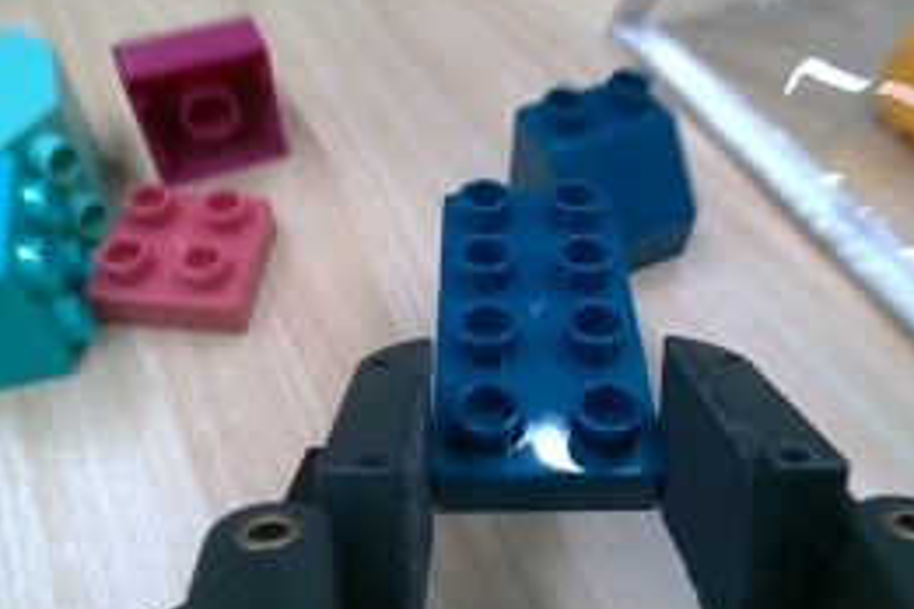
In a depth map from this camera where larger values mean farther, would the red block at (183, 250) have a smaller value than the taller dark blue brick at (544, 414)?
no
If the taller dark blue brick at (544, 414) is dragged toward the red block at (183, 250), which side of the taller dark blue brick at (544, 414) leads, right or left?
left
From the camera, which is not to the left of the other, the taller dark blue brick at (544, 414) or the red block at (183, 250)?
the taller dark blue brick
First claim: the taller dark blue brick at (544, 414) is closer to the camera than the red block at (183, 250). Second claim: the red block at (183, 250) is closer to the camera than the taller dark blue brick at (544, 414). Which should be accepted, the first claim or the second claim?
the first claim
